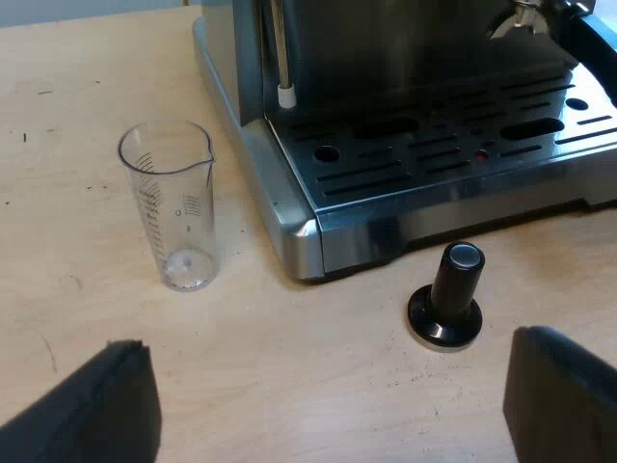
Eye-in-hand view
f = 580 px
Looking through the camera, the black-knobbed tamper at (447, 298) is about 36 centimetres away.
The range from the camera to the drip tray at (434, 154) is 43 centimetres.
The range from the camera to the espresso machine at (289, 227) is 38 centimetres.
